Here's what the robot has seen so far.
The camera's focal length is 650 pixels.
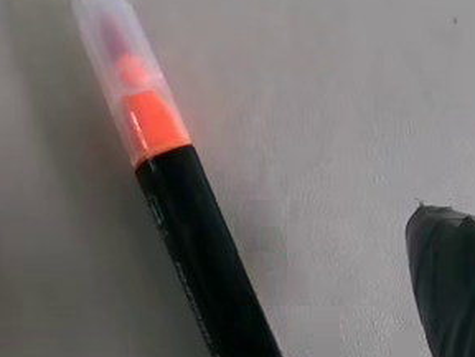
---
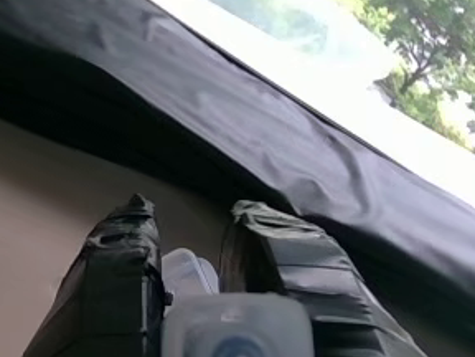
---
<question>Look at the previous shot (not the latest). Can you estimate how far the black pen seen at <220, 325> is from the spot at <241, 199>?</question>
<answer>It comes to 0.025m.</answer>
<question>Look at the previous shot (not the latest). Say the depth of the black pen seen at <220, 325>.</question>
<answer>0.100m.</answer>
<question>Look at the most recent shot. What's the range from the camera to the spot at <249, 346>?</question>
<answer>0.064m.</answer>
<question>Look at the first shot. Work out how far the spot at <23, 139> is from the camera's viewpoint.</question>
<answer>Close to 0.108m.</answer>
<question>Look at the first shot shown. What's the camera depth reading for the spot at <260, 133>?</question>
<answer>Close to 0.121m.</answer>
